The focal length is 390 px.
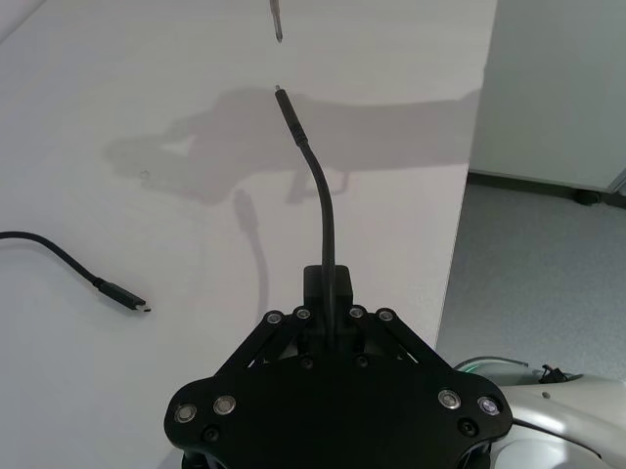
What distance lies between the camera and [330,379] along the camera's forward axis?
0.356ft

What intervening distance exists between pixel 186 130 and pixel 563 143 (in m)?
1.236

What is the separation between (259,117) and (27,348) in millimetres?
233

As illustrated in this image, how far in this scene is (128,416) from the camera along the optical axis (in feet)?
0.718

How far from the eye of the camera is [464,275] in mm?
1282

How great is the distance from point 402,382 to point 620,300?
58.27 inches

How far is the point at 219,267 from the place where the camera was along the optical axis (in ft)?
0.847

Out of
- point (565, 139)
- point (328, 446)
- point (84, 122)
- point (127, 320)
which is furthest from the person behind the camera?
point (565, 139)

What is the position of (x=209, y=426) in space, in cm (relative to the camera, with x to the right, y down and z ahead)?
(-2.6, 4.8, 9.7)

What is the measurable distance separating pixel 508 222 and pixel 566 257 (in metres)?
0.219

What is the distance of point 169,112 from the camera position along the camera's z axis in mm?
331

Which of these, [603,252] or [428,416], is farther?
[603,252]

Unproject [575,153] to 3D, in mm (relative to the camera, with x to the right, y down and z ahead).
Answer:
(821, -256, 1186)

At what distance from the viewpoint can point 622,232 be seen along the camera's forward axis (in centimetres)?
135.1

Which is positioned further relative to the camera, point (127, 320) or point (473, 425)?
point (127, 320)

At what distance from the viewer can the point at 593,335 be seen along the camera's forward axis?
116.5 centimetres

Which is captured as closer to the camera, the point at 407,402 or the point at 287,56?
the point at 407,402

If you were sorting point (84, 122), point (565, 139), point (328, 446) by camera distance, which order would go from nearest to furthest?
point (328, 446)
point (84, 122)
point (565, 139)

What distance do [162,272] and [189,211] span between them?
49mm

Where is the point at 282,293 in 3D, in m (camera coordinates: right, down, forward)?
(-0.019, 0.037, 0.247)

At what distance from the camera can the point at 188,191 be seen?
28.9cm

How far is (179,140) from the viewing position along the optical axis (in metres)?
0.314

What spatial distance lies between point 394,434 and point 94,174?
297 millimetres
